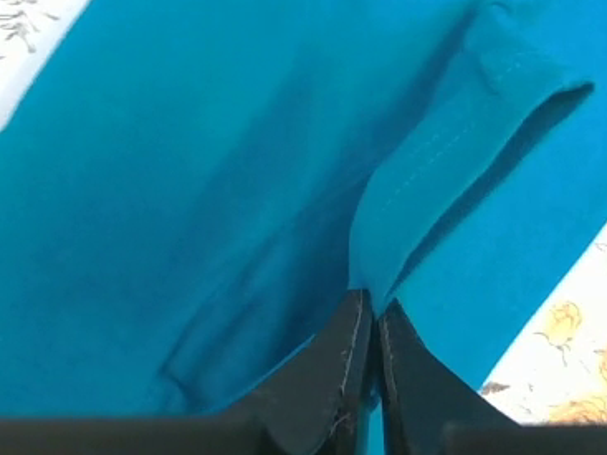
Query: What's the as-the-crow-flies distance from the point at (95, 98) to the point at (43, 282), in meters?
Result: 0.053 m
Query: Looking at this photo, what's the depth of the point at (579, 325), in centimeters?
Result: 24.7 cm
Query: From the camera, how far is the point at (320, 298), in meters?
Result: 0.205 m
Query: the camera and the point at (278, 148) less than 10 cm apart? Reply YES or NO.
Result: NO
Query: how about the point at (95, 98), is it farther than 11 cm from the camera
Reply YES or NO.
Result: YES
